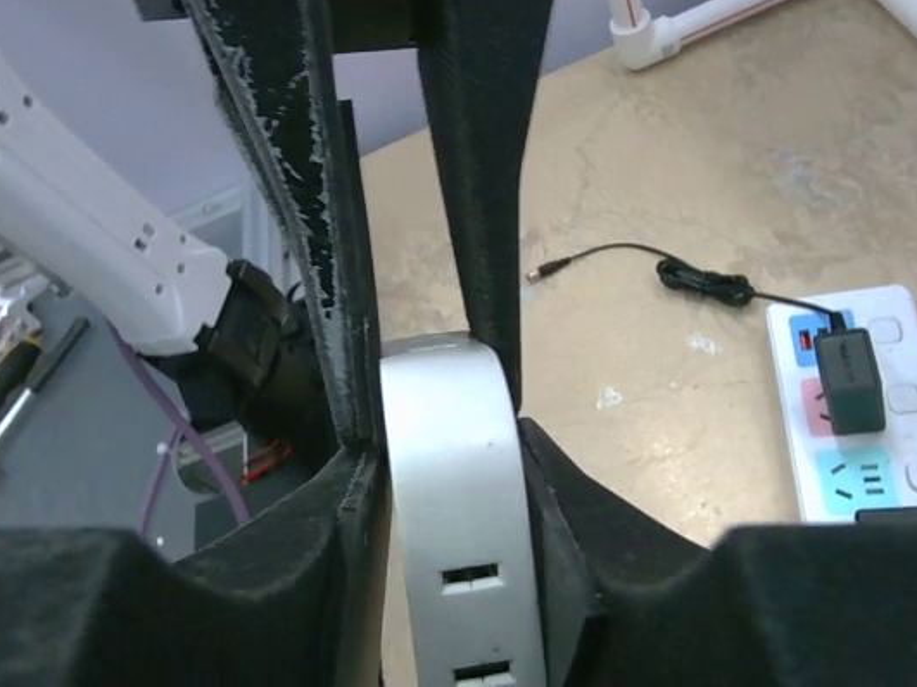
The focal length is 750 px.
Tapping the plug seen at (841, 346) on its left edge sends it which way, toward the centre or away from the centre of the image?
away from the centre
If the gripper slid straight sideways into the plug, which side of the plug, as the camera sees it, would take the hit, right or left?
left
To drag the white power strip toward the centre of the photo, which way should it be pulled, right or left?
left
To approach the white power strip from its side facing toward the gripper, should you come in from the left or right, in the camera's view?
left
